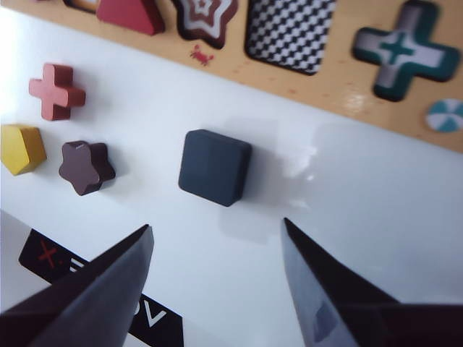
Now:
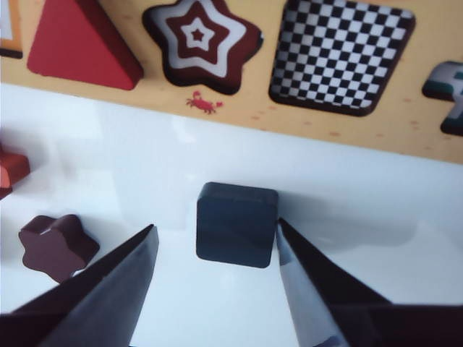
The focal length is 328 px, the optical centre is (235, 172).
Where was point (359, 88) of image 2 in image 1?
[310, 53]
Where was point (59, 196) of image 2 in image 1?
[98, 126]
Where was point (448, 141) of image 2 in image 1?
[382, 106]
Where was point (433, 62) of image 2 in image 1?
[355, 27]
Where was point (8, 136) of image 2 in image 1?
[77, 75]
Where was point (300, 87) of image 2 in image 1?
[269, 50]
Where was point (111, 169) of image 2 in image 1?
[135, 108]
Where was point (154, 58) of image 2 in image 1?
[172, 16]
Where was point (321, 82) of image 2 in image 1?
[283, 46]
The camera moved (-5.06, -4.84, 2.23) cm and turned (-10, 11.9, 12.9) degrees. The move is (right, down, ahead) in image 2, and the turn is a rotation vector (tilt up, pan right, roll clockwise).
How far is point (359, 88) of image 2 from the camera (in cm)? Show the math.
Same point in image 1: (310, 53)
Lens distortion: small
With the camera's turn undone = (310, 53) rotated by (10, -11.9, -12.9) degrees = (208, -21)
Shift in x = 208 − 359 = -151 px
Pixels from centre = 208 − 235 = -27 px
Depth = (focal length × move right − pixels from centre × move ahead) / shift = (328 × (-5.06) − (-27) × 2.23) / (-151) = (-1659.68 − (-60.21)) / (-151) = -1599.47 / (-151) = 10.6 cm
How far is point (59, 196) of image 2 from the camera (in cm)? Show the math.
Same point in image 1: (98, 126)
Lens distortion: small
With the camera's turn undone = (98, 126) rotated by (10, -11.9, -12.9) degrees = (-13, 102)
Shift in y = 102 − 196 = -94 px
Pixels from centre = 102 − 172 = -70 px
Depth = (focal length × move down − pixels from centre × move ahead) / shift = (328 × (-4.84) − (-70) × 2.23) / (-94) = (-1587.52 − (-156.1)) / (-94) = -1431.42 / (-94) = 15.2 cm
